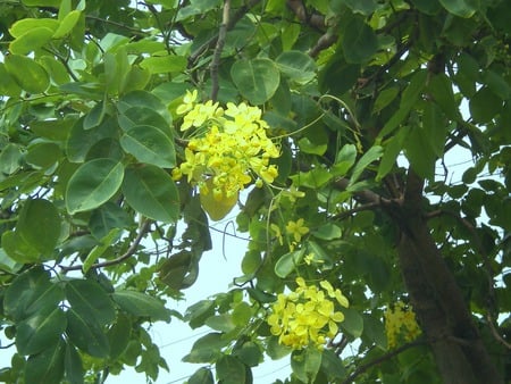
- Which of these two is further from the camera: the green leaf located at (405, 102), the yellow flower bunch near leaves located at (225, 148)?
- The green leaf
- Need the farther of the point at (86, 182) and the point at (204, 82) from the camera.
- The point at (204, 82)
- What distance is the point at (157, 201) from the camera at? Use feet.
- 8.7 feet
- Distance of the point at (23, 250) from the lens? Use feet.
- 9.8 feet
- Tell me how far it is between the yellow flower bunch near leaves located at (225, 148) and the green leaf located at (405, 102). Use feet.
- 2.6 feet
